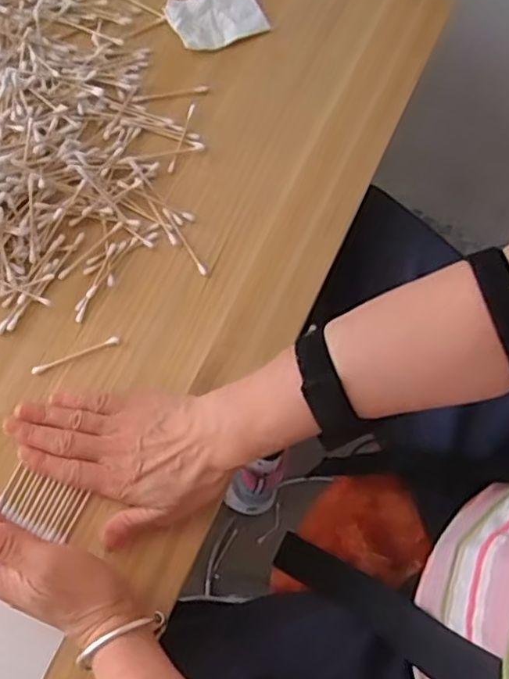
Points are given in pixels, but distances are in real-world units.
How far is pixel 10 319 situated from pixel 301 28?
36.9cm

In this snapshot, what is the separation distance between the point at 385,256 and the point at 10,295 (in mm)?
308

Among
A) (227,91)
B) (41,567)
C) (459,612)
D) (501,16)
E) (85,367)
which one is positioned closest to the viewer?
(41,567)

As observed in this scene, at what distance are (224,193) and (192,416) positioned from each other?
20.6 cm

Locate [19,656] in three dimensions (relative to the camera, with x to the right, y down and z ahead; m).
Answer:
(-0.161, 0.215, 0.393)

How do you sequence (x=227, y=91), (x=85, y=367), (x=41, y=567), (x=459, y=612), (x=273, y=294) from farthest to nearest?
1. (x=227, y=91)
2. (x=273, y=294)
3. (x=85, y=367)
4. (x=459, y=612)
5. (x=41, y=567)

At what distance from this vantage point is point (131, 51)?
21.72 inches

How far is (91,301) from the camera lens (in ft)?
1.57

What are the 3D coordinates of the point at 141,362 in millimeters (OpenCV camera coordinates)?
(-90, 17, 469)

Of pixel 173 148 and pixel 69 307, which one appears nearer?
pixel 69 307

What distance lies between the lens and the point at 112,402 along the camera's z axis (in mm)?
446

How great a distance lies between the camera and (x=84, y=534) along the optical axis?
42.1 cm

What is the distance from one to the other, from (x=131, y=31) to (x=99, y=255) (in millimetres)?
221

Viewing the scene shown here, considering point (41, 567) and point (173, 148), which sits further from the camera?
point (173, 148)

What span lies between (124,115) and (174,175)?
7.4cm

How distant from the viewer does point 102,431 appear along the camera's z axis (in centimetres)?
43.6

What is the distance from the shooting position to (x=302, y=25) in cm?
58.3

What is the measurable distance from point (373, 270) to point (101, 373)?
0.24 m

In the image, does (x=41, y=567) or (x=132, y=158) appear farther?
(x=132, y=158)

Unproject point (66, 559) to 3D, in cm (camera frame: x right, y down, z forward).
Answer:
(-11.4, 13.1, 35.2)

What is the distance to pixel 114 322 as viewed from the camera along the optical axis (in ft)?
1.57

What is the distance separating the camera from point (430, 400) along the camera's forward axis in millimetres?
379

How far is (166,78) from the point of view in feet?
1.81
